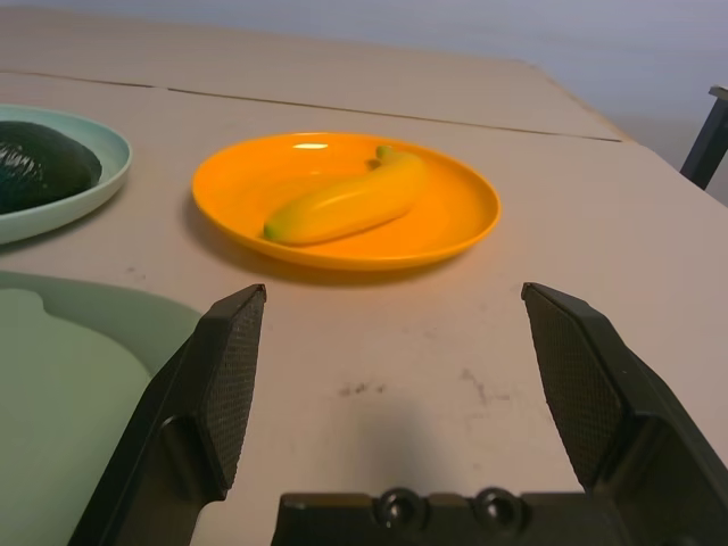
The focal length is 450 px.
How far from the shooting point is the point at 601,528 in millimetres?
58

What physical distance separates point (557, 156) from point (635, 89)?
2.250 feet

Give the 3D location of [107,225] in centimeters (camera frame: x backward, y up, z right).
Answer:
(-25.0, 2.6, -14.0)

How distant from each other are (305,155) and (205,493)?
0.915 feet

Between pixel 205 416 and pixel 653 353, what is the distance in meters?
0.21

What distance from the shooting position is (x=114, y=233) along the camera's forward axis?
0.24 m

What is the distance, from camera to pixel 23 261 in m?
0.21

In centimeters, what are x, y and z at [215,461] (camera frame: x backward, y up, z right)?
(-8.3, -3.5, -2.7)

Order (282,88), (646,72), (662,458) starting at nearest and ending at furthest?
(662,458) < (282,88) < (646,72)

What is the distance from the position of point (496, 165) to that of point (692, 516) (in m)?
0.36

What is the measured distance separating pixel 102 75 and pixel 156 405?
56.0 centimetres

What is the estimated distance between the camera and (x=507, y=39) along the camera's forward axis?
86.3 cm

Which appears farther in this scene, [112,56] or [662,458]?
[112,56]

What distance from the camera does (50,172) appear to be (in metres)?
0.21

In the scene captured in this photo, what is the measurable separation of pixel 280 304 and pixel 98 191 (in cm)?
11.5

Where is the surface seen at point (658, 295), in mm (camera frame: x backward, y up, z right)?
(-251, -13, 170)

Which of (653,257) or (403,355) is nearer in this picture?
(403,355)

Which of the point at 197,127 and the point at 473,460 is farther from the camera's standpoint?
the point at 197,127

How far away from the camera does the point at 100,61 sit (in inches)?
21.68

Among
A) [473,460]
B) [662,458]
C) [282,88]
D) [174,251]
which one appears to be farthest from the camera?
[282,88]

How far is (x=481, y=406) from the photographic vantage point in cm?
17.1

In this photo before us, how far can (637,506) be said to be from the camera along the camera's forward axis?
0.260 feet

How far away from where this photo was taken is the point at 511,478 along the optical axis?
5.75 inches
